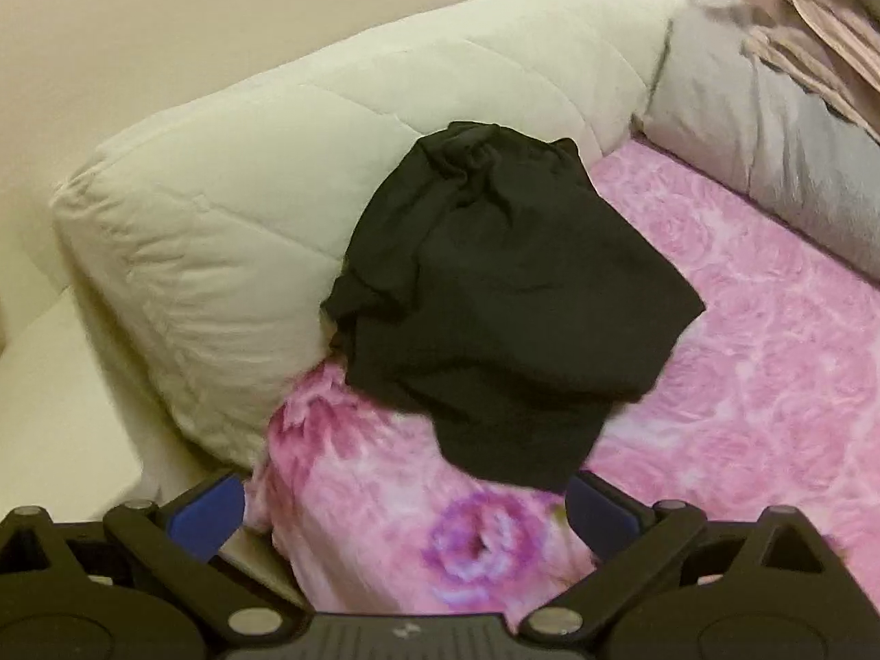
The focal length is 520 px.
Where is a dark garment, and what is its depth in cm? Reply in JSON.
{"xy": [497, 301], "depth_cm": 42.7}
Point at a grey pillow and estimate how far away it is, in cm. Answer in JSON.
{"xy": [737, 119], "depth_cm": 58.6}
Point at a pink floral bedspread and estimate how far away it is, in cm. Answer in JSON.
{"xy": [794, 394], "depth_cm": 46.2}
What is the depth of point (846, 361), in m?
0.472
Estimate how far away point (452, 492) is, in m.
0.448
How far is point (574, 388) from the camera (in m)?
0.424
